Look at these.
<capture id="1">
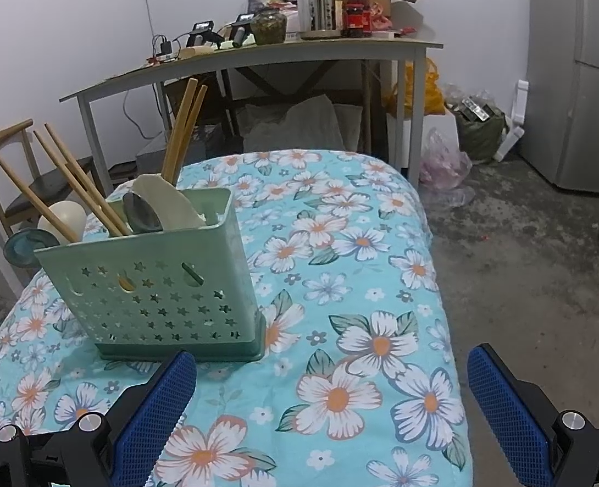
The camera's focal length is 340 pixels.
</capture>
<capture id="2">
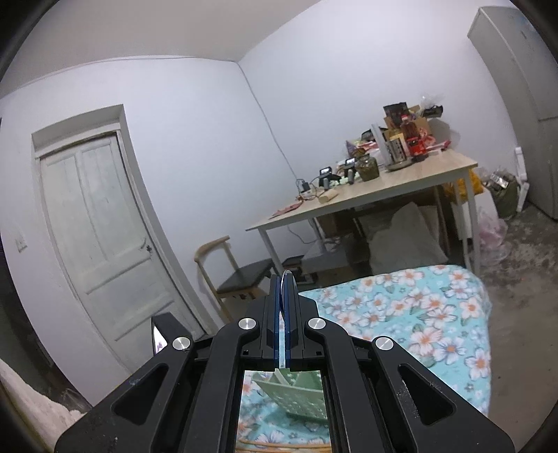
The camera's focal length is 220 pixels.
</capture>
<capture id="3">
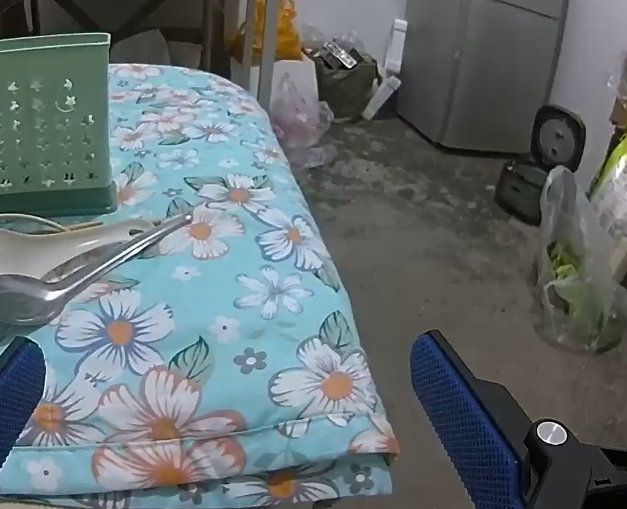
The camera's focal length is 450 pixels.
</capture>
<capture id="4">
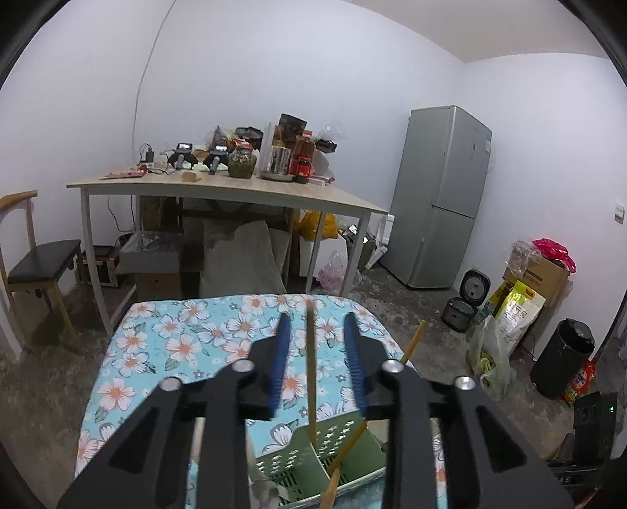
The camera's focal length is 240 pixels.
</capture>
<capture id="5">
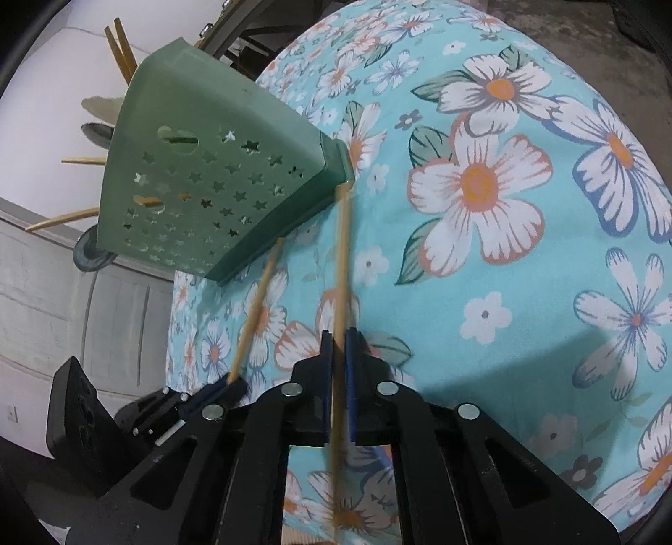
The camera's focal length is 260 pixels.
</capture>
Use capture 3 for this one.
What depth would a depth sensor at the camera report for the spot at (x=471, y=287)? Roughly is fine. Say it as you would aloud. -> One thousand two hundred six millimetres
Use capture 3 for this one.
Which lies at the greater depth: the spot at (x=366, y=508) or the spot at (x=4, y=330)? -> The spot at (x=366, y=508)
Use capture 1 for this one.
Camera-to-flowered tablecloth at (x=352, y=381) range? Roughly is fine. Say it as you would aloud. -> Two hundred fifty-two millimetres
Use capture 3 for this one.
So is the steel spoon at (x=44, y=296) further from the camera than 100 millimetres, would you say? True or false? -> True
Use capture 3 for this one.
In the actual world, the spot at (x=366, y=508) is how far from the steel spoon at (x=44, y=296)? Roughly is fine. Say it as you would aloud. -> Six hundred fifty-one millimetres
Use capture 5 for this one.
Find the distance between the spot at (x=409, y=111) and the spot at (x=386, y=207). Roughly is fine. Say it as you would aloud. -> Sixty-five millimetres
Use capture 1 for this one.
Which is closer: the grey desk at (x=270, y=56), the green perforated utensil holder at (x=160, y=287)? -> The green perforated utensil holder
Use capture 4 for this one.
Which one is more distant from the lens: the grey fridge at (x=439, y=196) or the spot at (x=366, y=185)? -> The spot at (x=366, y=185)
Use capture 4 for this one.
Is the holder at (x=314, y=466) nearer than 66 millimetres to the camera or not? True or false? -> False
